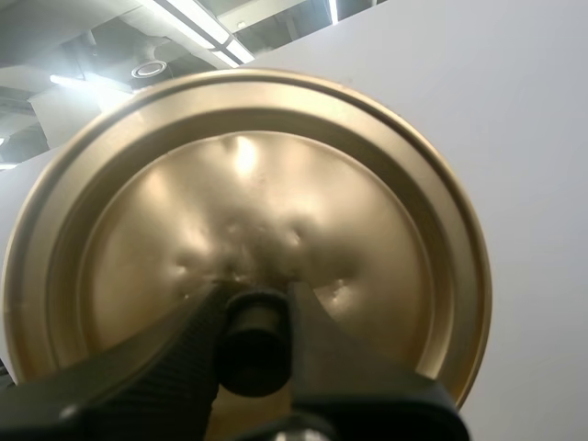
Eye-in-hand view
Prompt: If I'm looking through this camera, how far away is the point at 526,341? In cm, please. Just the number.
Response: 31.2

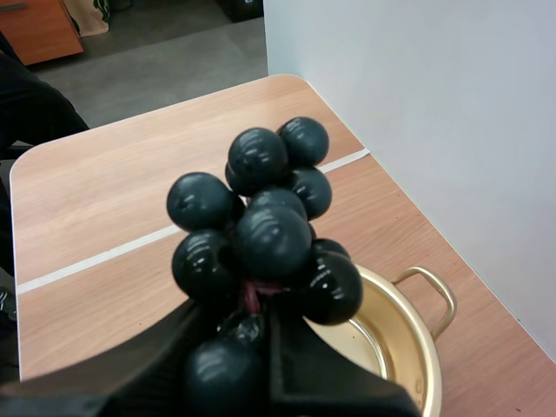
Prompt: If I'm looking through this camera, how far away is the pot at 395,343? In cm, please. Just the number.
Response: 27.0

